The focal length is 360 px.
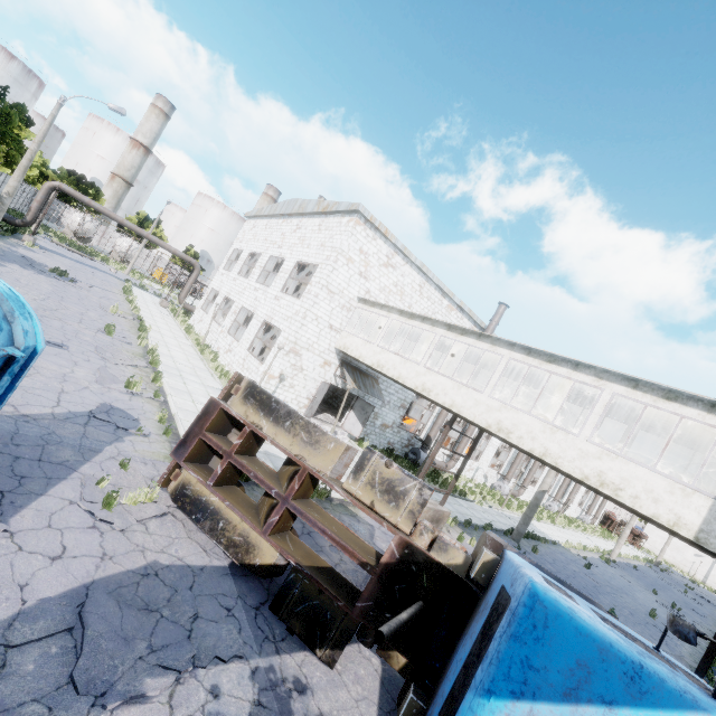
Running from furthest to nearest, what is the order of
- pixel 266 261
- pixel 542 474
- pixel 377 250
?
pixel 542 474, pixel 266 261, pixel 377 250

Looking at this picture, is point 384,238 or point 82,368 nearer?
point 82,368

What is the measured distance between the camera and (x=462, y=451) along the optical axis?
27531mm

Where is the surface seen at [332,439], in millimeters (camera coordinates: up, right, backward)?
(-1553, -482, -6855)

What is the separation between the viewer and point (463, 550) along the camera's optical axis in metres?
6.00

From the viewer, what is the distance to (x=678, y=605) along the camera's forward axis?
27.8 metres

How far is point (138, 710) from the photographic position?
3.79m

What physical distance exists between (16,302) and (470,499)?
2404cm

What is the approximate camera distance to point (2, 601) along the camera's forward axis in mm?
4047

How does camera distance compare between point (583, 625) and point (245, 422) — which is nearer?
point (583, 625)

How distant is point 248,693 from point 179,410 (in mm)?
9273

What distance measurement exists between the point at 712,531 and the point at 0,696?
11.5 m

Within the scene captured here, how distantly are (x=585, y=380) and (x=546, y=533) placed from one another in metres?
22.7

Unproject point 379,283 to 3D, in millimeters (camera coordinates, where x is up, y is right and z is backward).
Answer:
(4189, 1228, -20156)

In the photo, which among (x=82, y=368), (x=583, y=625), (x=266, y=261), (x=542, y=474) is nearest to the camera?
(x=583, y=625)

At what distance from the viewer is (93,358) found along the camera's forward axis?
12461 millimetres

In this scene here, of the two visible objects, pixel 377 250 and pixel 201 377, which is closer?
pixel 201 377

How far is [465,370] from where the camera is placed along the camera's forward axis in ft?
82.3

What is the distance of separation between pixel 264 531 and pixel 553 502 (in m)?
45.0

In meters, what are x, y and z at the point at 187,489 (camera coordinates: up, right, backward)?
(-2.60, -3.37, -7.07)

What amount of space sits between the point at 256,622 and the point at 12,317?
596cm

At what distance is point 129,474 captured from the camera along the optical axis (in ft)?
24.2

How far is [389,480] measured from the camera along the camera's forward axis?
20.5 ft
